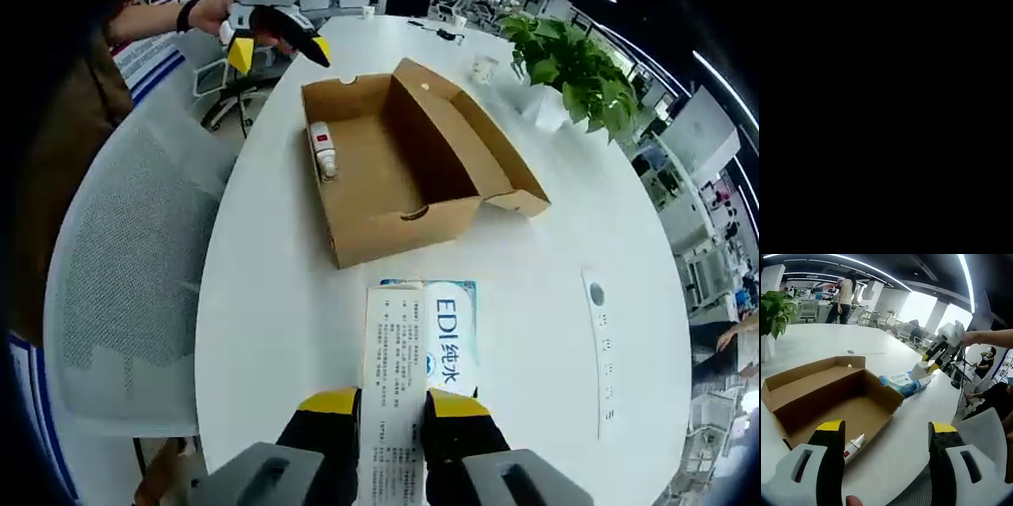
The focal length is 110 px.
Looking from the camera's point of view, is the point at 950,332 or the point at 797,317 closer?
the point at 950,332

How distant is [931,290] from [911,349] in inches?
210.51

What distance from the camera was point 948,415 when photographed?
0.455 metres

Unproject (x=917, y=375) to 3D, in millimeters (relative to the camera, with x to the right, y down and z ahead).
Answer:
(98, -16, 353)

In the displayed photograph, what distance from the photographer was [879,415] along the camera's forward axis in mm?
329

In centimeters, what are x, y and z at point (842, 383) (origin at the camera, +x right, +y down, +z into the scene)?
(-11.9, 0.8, 28.3)

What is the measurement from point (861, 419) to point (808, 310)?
3188 mm

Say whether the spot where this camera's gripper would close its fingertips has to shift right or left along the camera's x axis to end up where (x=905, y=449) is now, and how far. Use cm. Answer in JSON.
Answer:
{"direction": "right", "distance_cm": 5.7}

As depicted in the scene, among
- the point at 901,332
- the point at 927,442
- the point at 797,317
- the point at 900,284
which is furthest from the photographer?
the point at 900,284

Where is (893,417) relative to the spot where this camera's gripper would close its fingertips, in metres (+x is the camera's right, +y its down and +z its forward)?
(0.027, 0.076, 0.223)

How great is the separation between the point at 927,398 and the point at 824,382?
44.4cm

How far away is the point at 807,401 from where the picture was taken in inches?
7.70

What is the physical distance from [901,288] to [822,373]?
263.95 inches

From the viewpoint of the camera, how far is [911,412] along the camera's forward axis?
0.392 metres

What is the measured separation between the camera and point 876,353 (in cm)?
67.8

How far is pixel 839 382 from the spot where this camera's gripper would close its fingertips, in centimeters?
19.1

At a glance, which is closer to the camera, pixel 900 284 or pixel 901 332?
pixel 901 332

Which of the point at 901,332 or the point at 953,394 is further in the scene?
the point at 901,332

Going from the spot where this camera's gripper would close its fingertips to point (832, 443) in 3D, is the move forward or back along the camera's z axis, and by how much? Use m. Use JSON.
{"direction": "back", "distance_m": 0.059}

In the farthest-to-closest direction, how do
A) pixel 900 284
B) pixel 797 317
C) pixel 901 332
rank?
pixel 900 284 → pixel 901 332 → pixel 797 317

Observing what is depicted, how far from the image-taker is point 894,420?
1.103ft

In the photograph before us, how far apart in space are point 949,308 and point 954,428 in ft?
19.129

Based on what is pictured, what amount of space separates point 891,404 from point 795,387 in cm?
28.6

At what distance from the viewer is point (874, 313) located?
11.481ft

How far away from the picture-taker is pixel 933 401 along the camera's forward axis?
50.2cm

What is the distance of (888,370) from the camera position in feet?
1.874

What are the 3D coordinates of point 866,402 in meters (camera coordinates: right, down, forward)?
(-0.065, 0.074, 0.350)
